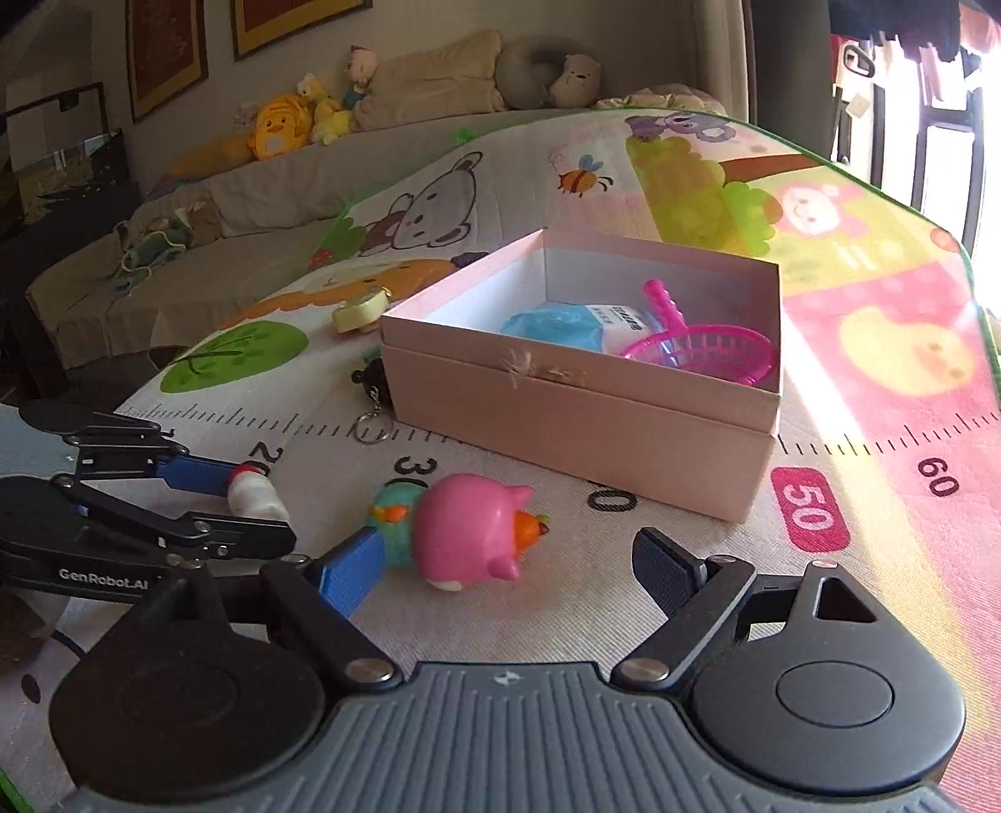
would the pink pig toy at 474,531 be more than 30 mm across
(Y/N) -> Y
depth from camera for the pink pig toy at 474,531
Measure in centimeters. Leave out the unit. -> 16.2
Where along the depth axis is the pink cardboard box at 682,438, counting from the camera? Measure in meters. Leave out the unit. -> 0.181
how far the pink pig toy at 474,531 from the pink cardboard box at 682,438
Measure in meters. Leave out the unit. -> 0.091
